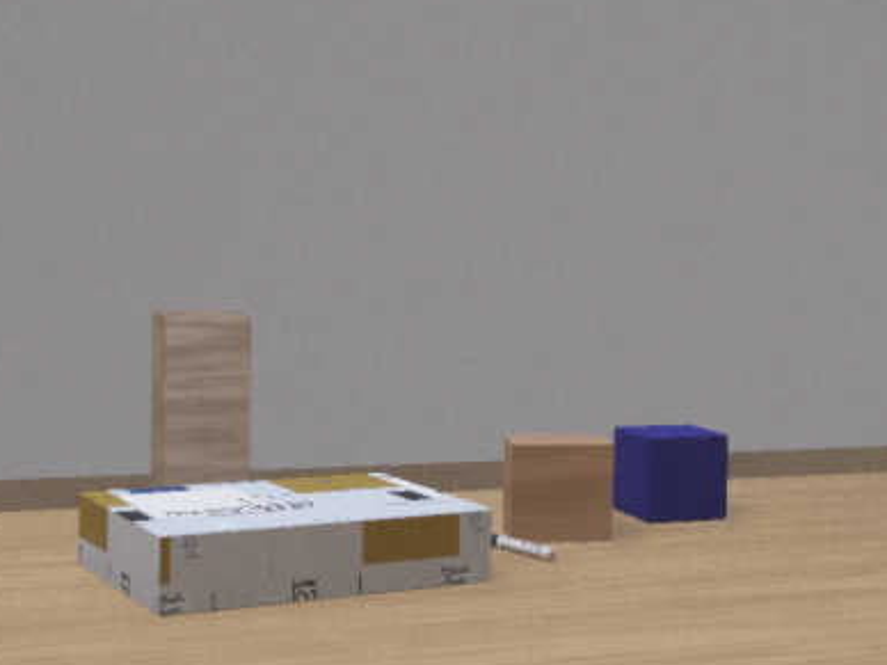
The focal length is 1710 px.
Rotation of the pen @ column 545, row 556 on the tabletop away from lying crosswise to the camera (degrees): 55
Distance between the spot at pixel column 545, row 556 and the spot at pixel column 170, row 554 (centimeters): 23
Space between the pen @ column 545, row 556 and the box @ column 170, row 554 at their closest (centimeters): 4
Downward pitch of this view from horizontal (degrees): 4
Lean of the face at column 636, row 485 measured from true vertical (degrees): 0
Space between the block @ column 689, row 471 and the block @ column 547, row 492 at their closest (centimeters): 4
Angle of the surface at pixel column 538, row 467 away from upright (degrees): 0
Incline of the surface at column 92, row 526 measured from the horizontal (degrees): 90
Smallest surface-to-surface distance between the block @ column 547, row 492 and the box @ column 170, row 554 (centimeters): 6
